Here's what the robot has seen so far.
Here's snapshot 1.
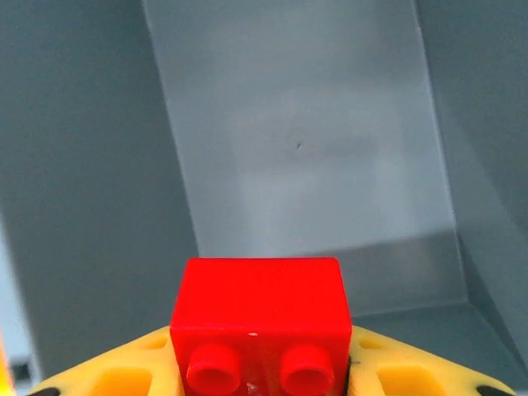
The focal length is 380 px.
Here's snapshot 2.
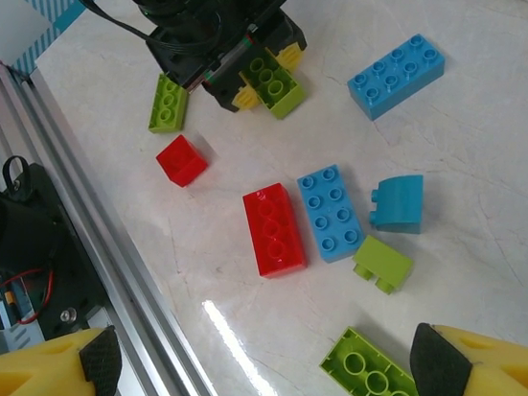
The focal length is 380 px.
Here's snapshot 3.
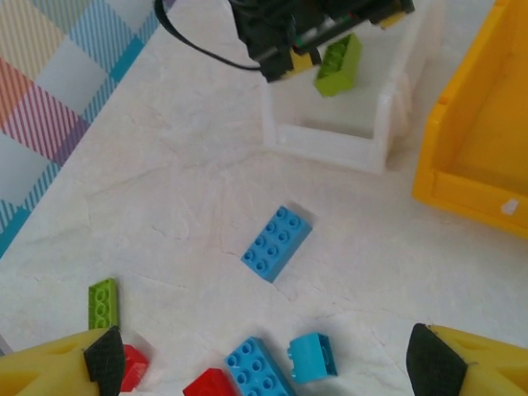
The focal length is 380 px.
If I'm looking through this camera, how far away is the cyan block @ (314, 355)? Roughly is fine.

273 mm.

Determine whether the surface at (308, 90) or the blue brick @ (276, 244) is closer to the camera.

The blue brick @ (276, 244).

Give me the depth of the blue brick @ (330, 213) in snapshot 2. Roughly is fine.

264 mm.

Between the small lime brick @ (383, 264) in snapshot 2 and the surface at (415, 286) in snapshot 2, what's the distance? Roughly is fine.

37 mm.

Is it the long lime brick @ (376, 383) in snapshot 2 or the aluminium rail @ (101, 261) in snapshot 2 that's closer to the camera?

The long lime brick.

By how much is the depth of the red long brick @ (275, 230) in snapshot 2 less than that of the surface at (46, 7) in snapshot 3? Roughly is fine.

260 mm.

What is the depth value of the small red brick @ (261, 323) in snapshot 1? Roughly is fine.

64 mm.

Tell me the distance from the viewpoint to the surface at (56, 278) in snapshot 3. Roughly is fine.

463 mm.

